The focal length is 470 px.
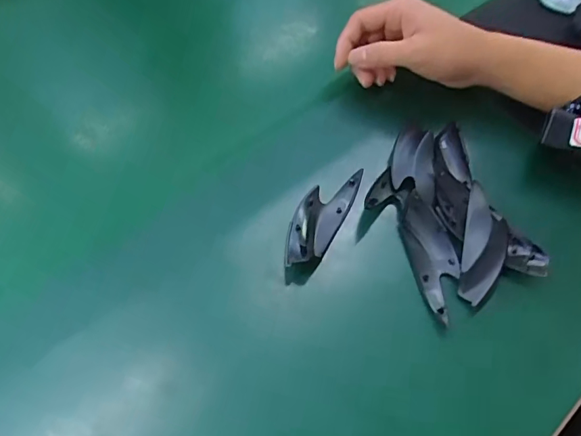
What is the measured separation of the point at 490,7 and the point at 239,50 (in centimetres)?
46.8

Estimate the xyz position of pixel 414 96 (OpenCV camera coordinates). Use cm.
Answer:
(11.3, -11.0, 41.7)

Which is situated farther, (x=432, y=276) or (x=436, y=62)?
(x=436, y=62)

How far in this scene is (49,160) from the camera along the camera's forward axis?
3.060ft

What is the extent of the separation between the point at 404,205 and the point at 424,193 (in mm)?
19

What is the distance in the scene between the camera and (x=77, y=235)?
101.7 centimetres

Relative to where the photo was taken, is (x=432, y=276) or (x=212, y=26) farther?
(x=212, y=26)

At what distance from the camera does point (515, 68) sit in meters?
0.374

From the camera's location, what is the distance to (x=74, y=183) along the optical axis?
984 millimetres

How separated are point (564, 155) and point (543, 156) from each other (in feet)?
0.051

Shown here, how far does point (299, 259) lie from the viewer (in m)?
0.321

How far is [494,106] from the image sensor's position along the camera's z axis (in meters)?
0.411

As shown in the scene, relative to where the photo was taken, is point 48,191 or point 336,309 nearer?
point 336,309

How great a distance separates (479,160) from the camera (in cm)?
39.7

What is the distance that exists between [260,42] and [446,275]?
0.585 m

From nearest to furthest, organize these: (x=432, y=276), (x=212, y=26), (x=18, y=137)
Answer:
(x=432, y=276) < (x=212, y=26) < (x=18, y=137)

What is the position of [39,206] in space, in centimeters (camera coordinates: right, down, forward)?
(-50.7, -2.3, 98.5)

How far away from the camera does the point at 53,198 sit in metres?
0.990

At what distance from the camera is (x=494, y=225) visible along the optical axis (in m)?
0.348

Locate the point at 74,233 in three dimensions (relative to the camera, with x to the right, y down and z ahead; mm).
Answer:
(-451, 32, 1012)

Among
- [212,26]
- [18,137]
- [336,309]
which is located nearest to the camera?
[336,309]

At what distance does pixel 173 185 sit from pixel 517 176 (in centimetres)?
77.4

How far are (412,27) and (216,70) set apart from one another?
25.90 inches
